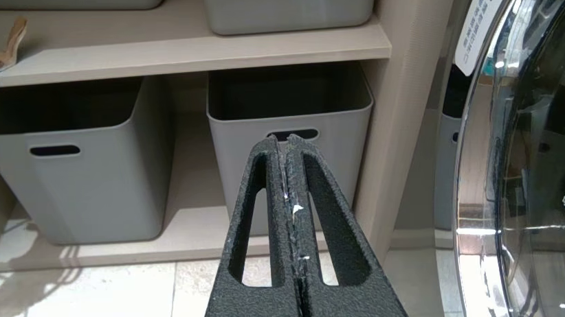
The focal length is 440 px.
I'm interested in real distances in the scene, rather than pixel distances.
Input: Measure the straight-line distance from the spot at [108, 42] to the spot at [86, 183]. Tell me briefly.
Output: Just about 24.6 centimeters.
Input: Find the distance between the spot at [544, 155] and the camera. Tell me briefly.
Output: Around 31.8 centimeters.
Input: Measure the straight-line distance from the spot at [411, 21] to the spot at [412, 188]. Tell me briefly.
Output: approx 21.9 centimeters
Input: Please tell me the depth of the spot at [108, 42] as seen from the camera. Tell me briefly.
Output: Around 62.5 centimeters.
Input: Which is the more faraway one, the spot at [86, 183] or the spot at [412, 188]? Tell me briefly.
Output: My answer is the spot at [86, 183].
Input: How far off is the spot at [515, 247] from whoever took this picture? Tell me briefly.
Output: 37.1 centimeters, roughly.
